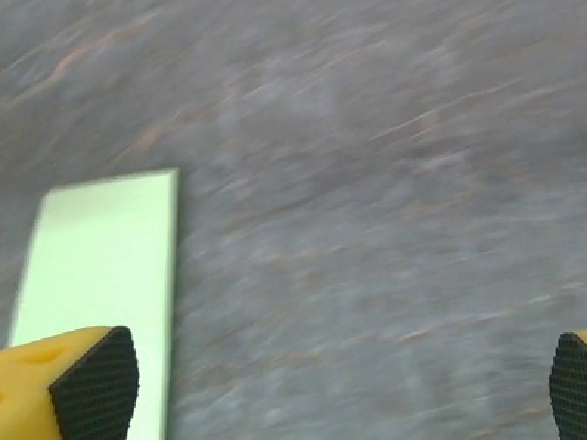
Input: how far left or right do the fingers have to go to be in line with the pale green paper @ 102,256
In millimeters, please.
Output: left by 152 mm
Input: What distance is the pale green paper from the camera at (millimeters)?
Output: 363 mm
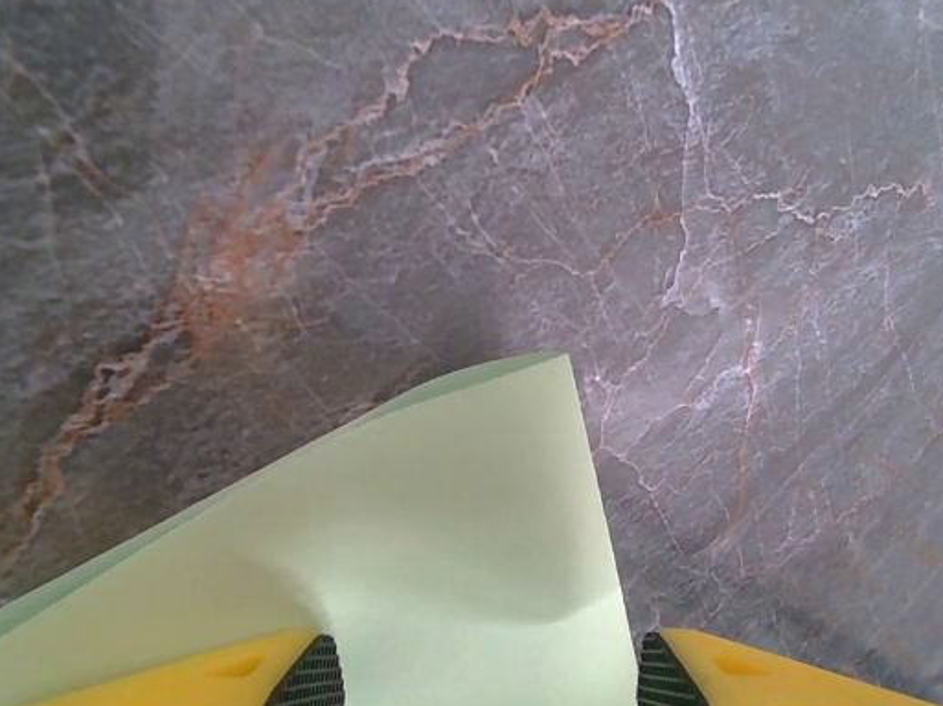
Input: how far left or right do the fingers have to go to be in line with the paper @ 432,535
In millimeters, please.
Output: left by 7 mm
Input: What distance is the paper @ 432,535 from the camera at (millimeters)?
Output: 94 mm
